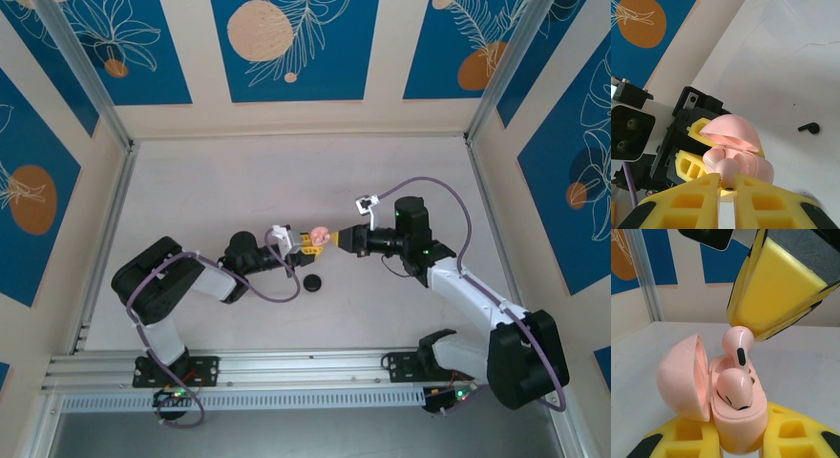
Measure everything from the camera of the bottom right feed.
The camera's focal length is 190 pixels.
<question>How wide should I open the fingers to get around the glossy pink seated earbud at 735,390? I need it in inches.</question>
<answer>0.6 in</answer>
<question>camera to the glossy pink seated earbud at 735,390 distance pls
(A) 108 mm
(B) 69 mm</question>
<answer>B</answer>
